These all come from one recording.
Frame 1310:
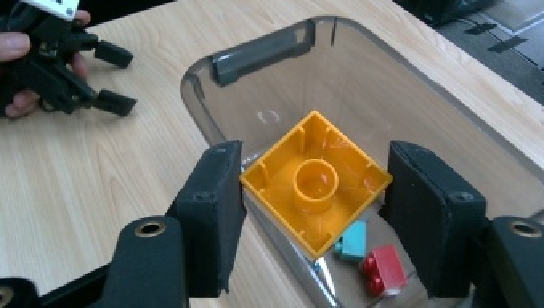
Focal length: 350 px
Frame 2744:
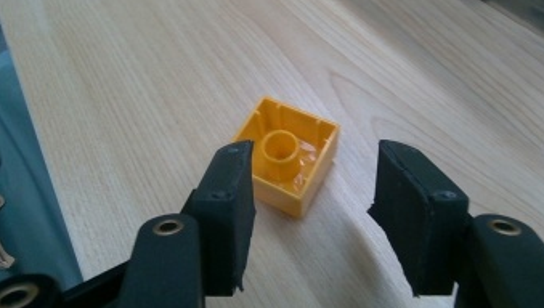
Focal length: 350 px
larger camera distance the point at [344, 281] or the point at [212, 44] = point at [212, 44]
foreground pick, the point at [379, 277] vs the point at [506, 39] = point at [379, 277]
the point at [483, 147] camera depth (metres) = 0.137
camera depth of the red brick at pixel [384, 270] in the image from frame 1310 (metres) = 0.267
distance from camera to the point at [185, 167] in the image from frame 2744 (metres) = 0.145
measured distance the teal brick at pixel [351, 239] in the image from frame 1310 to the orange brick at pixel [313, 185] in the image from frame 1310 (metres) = 0.211
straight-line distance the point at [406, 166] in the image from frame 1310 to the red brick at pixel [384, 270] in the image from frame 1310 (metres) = 0.210
